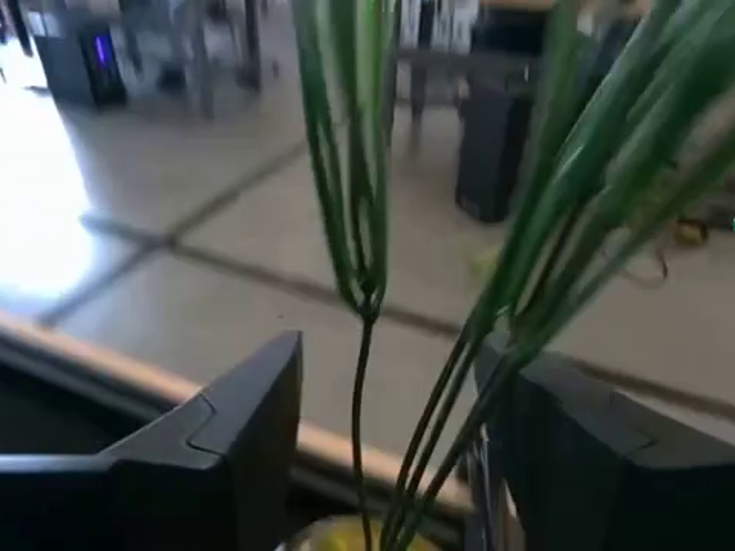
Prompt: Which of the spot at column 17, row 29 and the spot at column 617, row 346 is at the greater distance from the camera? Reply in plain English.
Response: Looks like the spot at column 17, row 29.

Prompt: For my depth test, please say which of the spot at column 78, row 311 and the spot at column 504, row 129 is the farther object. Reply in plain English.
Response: The spot at column 504, row 129 is the more distant one.

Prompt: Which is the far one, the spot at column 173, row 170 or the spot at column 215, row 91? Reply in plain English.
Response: That would be the spot at column 215, row 91.

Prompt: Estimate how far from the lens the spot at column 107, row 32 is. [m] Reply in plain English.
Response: The depth is 2.94 m.

